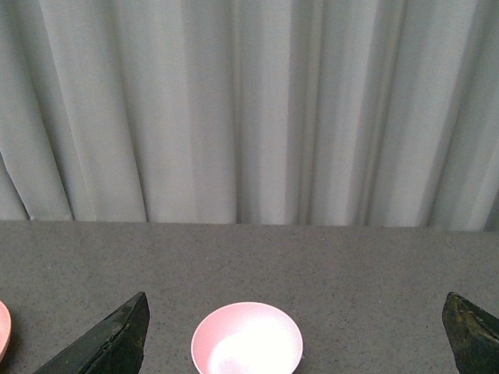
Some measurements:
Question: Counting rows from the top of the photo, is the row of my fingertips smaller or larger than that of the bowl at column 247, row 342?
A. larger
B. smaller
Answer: B. smaller

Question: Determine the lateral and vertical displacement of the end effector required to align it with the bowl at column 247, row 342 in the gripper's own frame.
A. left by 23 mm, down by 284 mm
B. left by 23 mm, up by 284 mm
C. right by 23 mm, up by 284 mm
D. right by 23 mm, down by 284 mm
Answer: A. left by 23 mm, down by 284 mm

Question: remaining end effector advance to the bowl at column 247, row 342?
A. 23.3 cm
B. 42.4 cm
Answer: A. 23.3 cm

